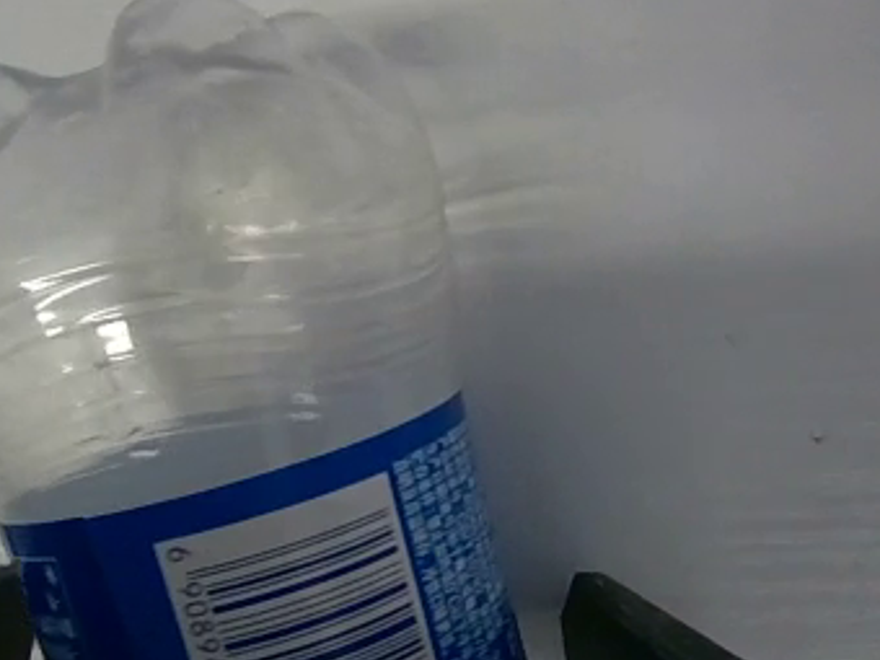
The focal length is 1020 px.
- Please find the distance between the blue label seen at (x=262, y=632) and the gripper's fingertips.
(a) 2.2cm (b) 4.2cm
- (b)
